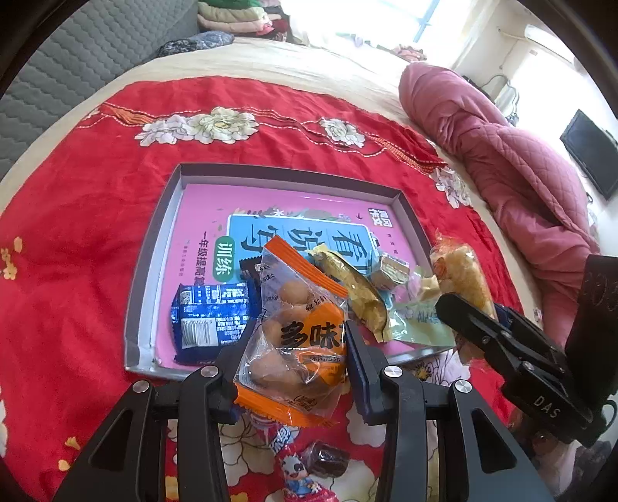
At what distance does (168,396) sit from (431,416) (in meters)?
0.092

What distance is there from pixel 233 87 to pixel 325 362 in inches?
22.15

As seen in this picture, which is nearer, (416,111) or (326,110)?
(326,110)

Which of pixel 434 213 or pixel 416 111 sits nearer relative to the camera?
pixel 434 213

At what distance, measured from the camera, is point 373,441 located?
15.9 cm

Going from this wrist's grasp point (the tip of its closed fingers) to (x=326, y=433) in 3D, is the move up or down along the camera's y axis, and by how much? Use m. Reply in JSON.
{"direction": "down", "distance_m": 0.102}

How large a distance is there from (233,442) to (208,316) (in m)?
0.100

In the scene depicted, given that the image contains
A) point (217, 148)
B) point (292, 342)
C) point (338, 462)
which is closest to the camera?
point (292, 342)

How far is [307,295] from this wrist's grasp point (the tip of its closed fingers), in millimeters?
34

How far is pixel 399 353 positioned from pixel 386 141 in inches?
16.59

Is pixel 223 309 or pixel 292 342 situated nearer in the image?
pixel 292 342

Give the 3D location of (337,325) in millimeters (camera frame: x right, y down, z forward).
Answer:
(15, 28, 107)

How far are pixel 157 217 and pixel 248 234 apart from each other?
9.6 cm

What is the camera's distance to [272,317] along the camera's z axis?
10.1 cm

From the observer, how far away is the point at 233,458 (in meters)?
0.129

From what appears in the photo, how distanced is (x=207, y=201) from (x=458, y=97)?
28.55 inches

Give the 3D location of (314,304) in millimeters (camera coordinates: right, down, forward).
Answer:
(4, 17, 103)

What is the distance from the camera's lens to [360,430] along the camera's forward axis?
0.538ft

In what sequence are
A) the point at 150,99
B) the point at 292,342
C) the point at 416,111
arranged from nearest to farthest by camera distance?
the point at 292,342 < the point at 150,99 < the point at 416,111

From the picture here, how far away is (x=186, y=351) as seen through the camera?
0.148 metres

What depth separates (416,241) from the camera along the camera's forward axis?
28.4 centimetres

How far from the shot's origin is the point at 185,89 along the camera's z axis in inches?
14.54

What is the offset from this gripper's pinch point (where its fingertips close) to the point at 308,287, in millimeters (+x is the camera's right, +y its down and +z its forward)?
(2, -24, -25)

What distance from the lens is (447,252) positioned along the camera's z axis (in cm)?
12.6

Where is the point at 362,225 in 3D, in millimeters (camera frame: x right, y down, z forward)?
(72, -49, 291)

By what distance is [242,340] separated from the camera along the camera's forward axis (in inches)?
3.61

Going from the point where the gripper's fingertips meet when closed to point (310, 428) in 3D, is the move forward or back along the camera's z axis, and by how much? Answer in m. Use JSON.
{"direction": "forward", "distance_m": 0.026}
